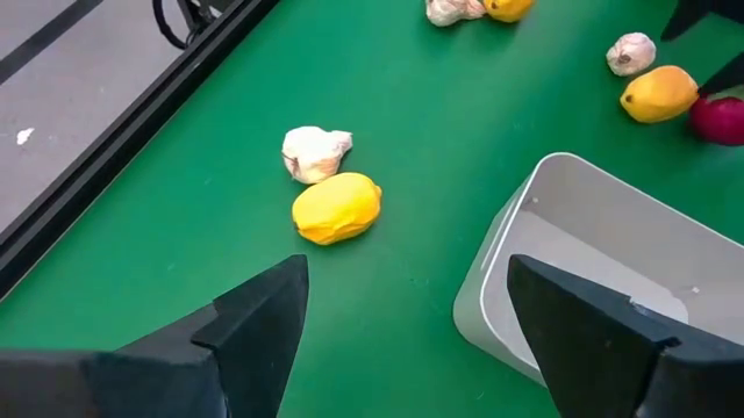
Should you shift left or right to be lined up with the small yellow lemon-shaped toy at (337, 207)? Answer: left
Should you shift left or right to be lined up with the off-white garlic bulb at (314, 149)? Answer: left
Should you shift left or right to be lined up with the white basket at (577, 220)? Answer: right
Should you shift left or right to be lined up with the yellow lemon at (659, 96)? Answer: right
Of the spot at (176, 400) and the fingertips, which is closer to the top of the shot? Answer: the fingertips
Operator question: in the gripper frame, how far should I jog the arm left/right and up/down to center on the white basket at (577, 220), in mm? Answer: right: 153 / down: 54
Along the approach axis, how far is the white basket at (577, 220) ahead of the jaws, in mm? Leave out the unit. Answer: 188
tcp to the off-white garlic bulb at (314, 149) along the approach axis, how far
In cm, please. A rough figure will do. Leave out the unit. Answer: 18
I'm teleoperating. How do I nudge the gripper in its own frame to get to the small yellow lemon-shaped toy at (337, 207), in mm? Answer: left: 37 / down: 32 / forward: 154
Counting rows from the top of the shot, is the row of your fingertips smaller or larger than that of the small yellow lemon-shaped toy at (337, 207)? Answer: larger
